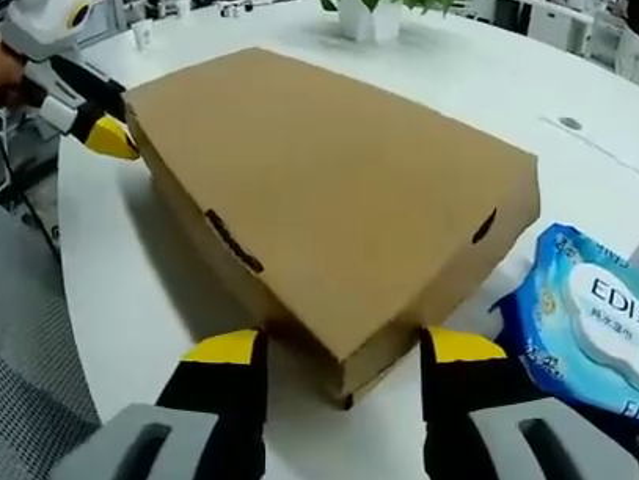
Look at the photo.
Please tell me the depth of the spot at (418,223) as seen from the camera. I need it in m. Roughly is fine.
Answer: 0.12 m
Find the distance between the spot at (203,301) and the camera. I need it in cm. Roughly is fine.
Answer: 21 cm
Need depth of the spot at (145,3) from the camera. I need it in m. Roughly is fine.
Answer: 3.83 m
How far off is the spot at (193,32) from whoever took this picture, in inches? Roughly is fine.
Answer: 32 in
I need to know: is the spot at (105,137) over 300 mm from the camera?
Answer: no
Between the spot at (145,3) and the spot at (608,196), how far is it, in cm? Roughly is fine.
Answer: 608 cm
